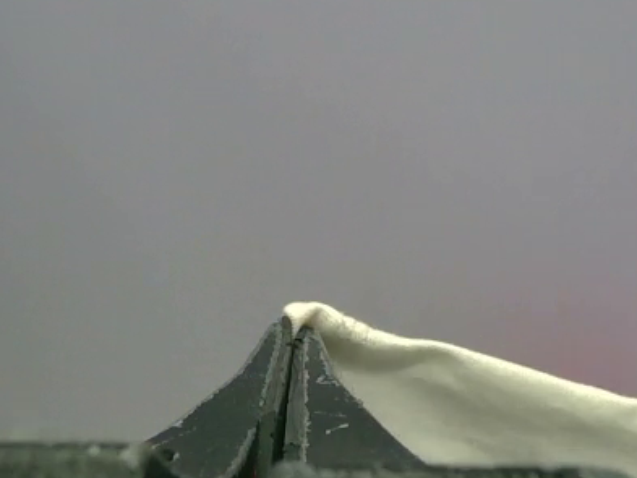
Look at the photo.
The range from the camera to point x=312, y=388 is 102mm.
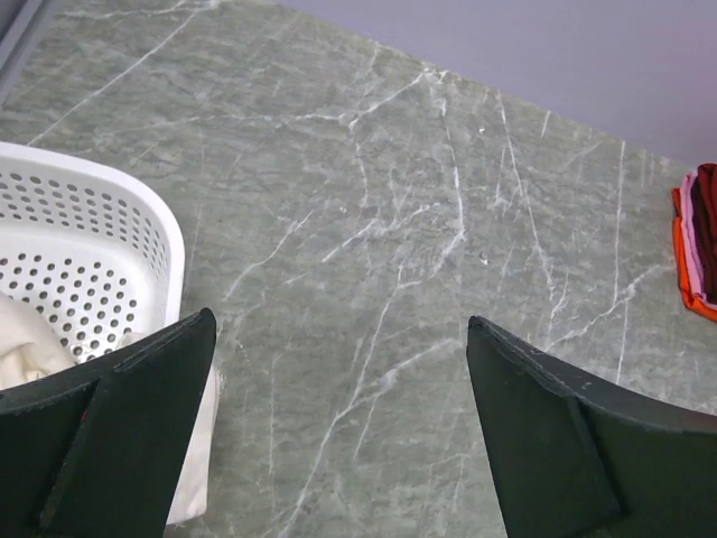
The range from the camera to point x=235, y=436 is 355mm.
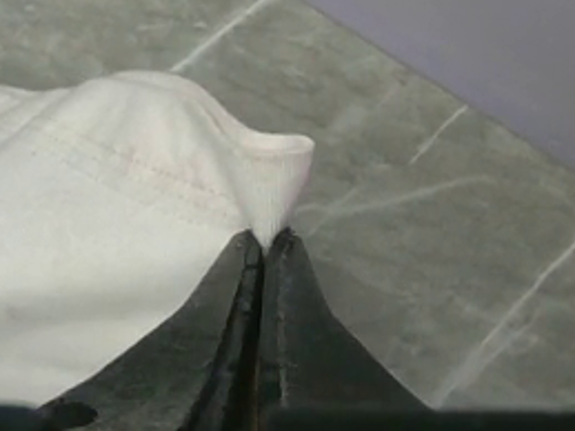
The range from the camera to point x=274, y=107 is 310mm.
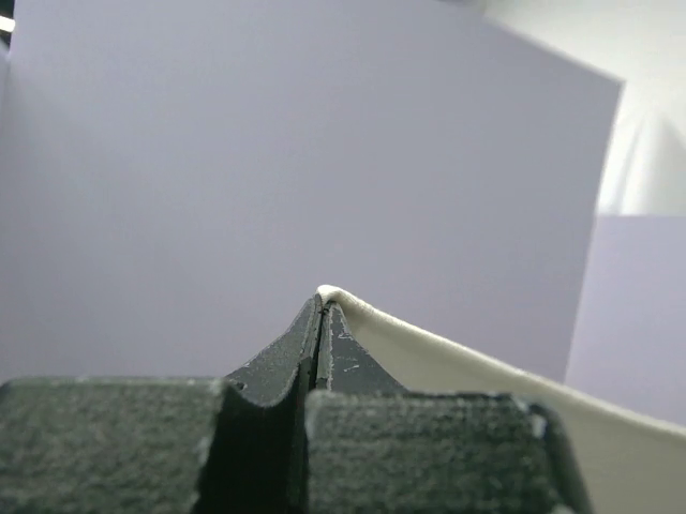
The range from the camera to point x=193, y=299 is 738mm.
